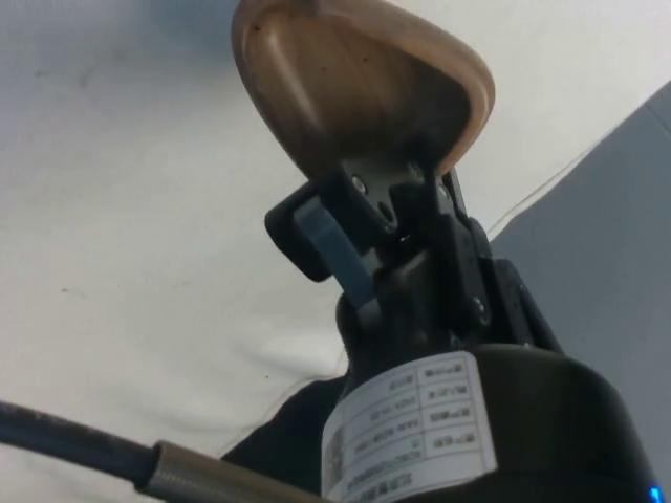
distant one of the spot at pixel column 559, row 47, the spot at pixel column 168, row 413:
The spot at pixel column 168, row 413.
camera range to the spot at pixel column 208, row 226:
384 mm.
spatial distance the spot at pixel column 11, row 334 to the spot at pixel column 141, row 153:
163 mm.
